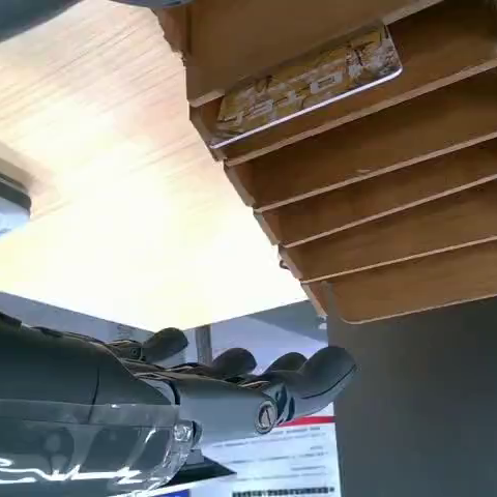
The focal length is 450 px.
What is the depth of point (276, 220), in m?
0.197
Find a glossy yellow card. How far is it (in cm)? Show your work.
Location: (305, 82)
Edges: (214, 125), (395, 46)
Apparent span = sqrt((395 - 214)**2 + (125 - 46)**2) = 197 px
Real span ~ 5.2 cm
Distance = focal length * real span / apparent span = 450 * 5.2 / 197 = 11.9 cm
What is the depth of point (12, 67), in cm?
22.4
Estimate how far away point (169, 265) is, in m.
0.482
